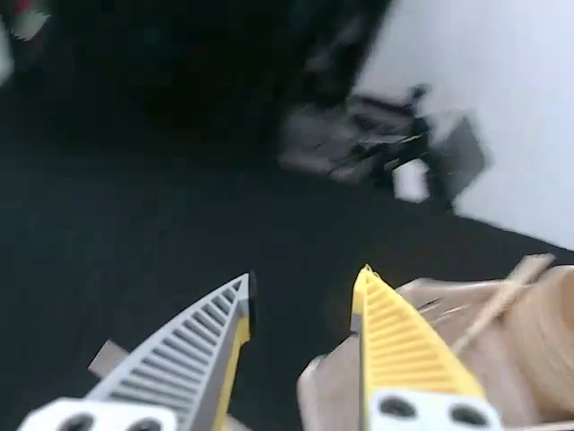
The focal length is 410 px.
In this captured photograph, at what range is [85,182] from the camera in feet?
1.175

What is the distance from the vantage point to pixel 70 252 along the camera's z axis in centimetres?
32.2

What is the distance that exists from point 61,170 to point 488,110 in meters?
1.131

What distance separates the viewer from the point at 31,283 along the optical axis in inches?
11.88

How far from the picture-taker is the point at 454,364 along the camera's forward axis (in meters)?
0.089

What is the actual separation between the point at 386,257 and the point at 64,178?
308 mm

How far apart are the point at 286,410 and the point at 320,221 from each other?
0.579ft

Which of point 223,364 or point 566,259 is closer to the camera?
point 223,364

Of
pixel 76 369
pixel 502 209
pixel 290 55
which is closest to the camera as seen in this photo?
pixel 76 369

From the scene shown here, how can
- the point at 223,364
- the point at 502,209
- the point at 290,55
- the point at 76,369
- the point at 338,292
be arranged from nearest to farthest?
the point at 223,364
the point at 76,369
the point at 338,292
the point at 290,55
the point at 502,209

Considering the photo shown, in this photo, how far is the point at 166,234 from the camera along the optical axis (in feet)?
1.160

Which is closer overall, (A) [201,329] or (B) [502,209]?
(A) [201,329]

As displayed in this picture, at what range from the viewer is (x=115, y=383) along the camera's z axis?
0.081 m

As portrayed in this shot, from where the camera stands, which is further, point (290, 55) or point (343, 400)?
point (290, 55)

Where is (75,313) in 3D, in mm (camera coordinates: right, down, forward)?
(-147, 76, 300)

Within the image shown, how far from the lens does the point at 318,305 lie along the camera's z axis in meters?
0.360

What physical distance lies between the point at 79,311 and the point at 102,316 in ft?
0.055

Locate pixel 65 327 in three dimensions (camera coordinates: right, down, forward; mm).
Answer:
(-151, 84, 293)

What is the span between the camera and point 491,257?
1.476 ft

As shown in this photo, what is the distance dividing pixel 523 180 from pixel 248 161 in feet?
2.808

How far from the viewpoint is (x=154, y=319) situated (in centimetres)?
31.4

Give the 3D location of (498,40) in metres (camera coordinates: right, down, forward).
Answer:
(0.607, -0.465, 1.124)

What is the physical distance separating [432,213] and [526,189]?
676mm
